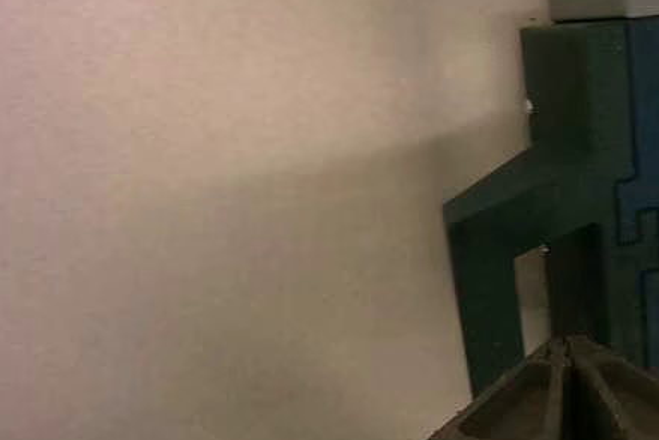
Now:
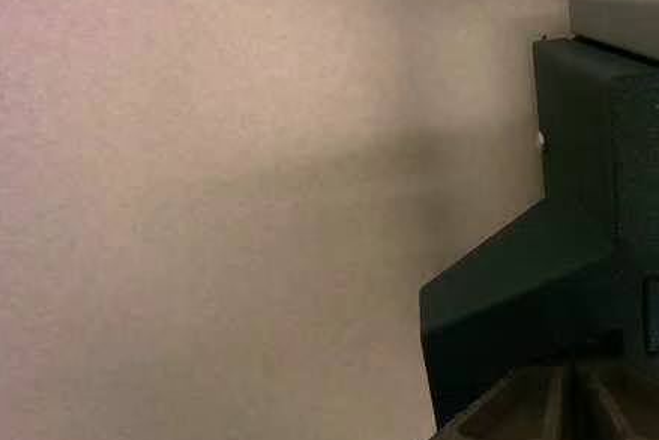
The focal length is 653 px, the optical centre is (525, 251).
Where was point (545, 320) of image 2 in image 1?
[543, 214]
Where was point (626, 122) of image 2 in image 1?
[597, 59]
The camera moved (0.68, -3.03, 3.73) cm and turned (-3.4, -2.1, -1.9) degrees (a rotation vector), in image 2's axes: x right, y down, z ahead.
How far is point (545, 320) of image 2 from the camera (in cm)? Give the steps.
Match in image 1: (543, 214)
Lens distortion: small
With the camera's turn undone = (543, 214) rotated by (3.4, 2.1, 1.9) degrees = (569, 176)
Shift in y = 176 - 320 = -144 px
Pixels from centre = 176 - 251 = -75 px
Depth = (focal length * move down - pixels from centre * move ahead) / shift = (653 * (-3.03) - (-75) * 3.73) / (-144) = (-1978.59 - (-279.75)) / (-144) = -1698.84 / (-144) = 11.8 cm
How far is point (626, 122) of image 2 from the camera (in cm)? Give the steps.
Match in image 1: (597, 59)
Lens distortion: small
With the camera's turn undone = (597, 59) rotated by (3.4, 2.1, 1.9) degrees = (630, 18)
Shift in y = 18 - 122 = -104 px
Pixels from centre = 18 - 251 = -233 px
Depth = (focal length * move down - pixels from centre * move ahead) / shift = (653 * (-3.03) - (-233) * 3.73) / (-104) = (-1978.59 - (-869.09)) / (-104) = -1109.5 / (-104) = 10.7 cm
